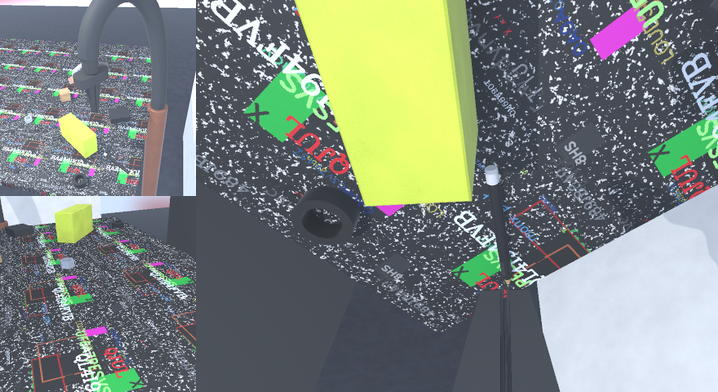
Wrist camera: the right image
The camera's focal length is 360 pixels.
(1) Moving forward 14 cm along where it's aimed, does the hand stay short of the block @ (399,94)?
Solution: No.
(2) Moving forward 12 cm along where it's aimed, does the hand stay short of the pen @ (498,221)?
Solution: Yes.
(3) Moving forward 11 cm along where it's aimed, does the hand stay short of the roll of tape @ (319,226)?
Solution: Yes.
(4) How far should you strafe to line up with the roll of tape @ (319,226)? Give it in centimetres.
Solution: left: 16.1
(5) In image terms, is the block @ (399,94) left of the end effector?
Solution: Yes.
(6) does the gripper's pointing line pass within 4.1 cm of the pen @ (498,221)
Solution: No.
